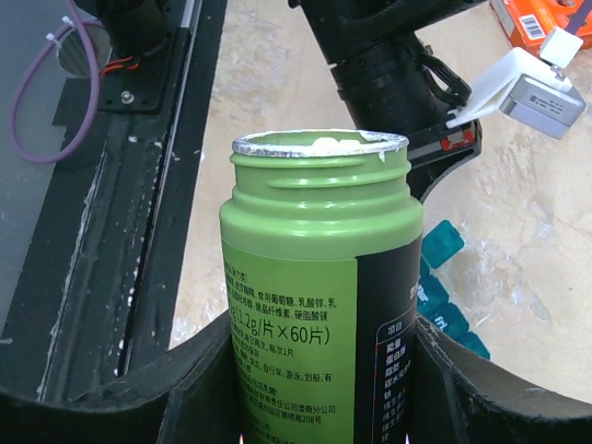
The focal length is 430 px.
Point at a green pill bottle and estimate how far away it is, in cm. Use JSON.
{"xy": [322, 218], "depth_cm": 8.3}
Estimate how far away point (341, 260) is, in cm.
8.4
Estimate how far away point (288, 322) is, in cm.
9.0
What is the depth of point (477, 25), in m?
0.504
